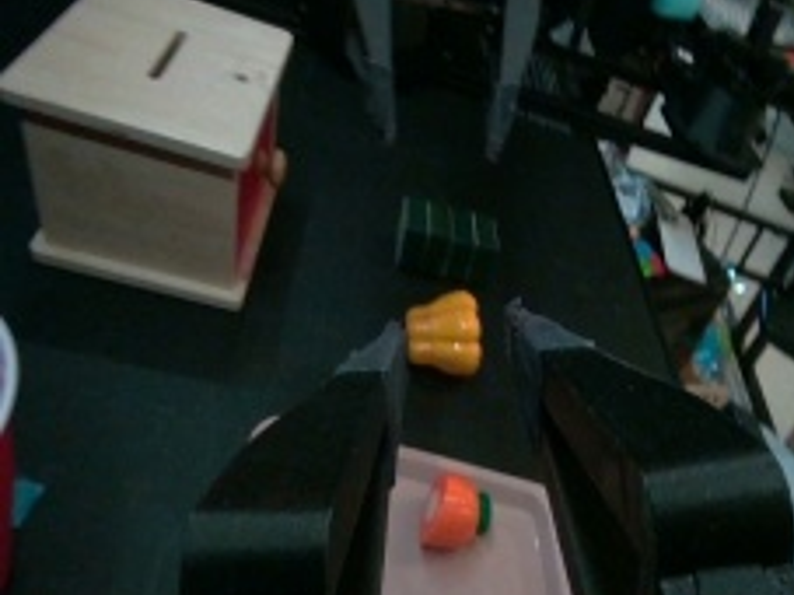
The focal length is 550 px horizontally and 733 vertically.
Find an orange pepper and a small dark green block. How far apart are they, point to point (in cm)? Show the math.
Orange pepper: at (456, 512), depth: about 32.7 cm
Small dark green block: at (438, 232), depth: about 46.6 cm
Gap across the image: about 13.1 cm
Depth gap = 46.6 - 32.7 = 13.9 cm
Straight-line distance = sqrt(gap across the image^2 + depth gap^2) = sqrt(13.1^2 + 13.9^2) = 19.1 cm
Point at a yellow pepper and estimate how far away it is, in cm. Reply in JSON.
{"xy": [442, 334], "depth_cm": 40.9}
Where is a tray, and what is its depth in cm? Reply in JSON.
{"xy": [456, 593], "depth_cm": 33.1}
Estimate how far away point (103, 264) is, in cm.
38.9
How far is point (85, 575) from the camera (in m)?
0.28
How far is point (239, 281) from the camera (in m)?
0.41
